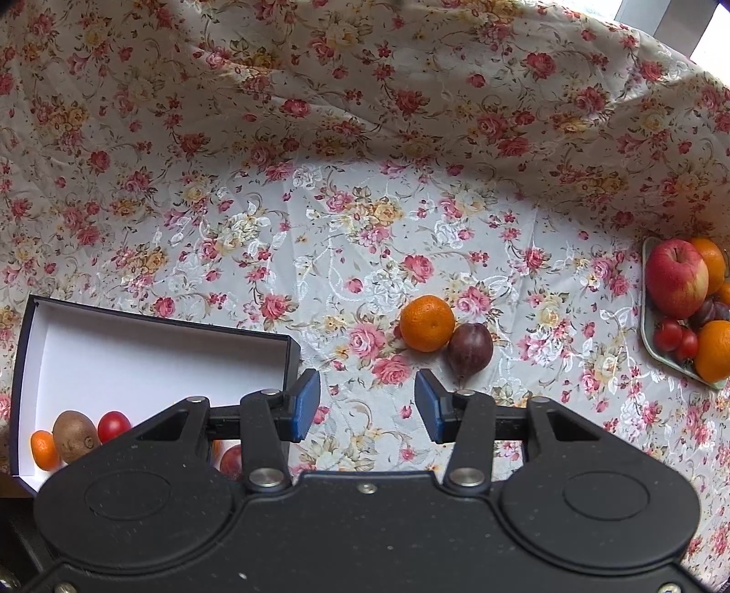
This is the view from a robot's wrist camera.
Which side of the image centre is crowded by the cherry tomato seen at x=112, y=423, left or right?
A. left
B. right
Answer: A
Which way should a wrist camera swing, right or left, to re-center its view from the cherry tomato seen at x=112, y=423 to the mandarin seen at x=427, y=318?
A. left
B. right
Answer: B
